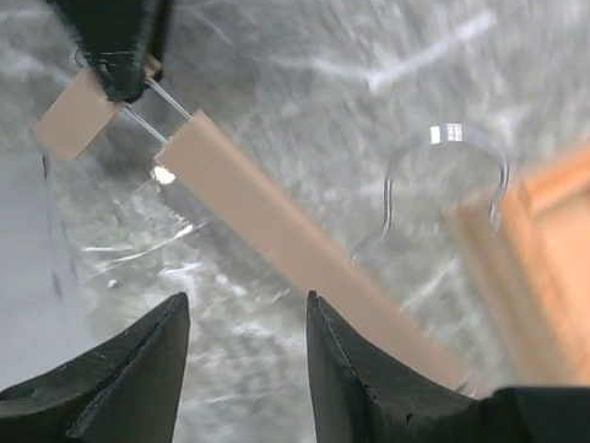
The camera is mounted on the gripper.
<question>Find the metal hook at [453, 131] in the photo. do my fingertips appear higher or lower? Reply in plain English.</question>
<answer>In the photo, the fingertips appear lower than the metal hook at [453, 131].</answer>
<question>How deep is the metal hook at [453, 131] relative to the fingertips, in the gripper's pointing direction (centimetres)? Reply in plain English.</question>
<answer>In the gripper's forward direction, the gap from the tips to the metal hook at [453, 131] measures 16 cm.</answer>
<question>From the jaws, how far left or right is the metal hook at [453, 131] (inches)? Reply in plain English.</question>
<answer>Seen from the wrist camera, the metal hook at [453, 131] is offset from the fingertips by 5 in to the right.</answer>
